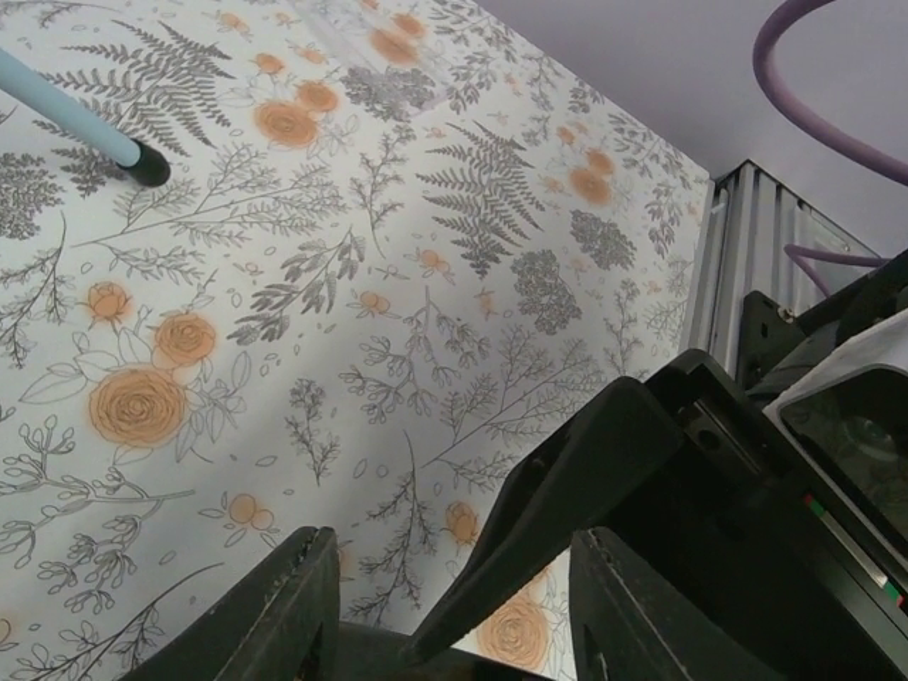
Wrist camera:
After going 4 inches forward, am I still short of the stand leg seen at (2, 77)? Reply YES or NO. YES
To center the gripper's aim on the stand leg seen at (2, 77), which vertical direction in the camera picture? up
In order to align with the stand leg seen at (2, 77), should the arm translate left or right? left
